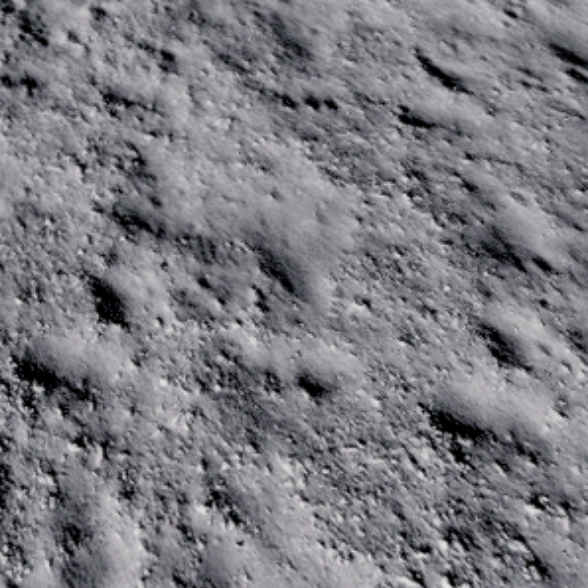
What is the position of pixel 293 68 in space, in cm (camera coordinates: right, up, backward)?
(-3, 335, -905)

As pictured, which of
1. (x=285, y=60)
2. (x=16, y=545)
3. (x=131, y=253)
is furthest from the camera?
(x=285, y=60)

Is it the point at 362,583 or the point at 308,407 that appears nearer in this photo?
the point at 362,583

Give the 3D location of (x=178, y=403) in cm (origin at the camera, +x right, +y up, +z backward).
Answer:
(-117, -104, -633)

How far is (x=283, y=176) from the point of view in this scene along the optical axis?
7959 mm

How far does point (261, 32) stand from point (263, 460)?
6.46 meters

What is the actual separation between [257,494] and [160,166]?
13.4 ft

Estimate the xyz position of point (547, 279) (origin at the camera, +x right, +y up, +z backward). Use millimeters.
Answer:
(2701, 239, -7598)

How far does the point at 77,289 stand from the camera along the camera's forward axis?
6.82 meters

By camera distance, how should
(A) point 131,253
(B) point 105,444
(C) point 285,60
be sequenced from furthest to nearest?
(C) point 285,60 > (A) point 131,253 > (B) point 105,444

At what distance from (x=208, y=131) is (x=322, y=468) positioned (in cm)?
447

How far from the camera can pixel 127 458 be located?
601 centimetres

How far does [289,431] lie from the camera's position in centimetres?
635

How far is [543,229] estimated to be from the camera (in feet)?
26.1

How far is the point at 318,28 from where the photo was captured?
958cm

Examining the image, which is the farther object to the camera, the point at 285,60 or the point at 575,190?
the point at 285,60

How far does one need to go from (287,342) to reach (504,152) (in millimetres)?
4009

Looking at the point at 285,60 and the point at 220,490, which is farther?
the point at 285,60

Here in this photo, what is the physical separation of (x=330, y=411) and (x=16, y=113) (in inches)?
225

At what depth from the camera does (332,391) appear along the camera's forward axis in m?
6.61

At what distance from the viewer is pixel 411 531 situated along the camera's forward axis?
19.9 ft

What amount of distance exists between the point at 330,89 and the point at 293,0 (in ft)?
7.26

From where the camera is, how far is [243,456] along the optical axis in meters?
6.17
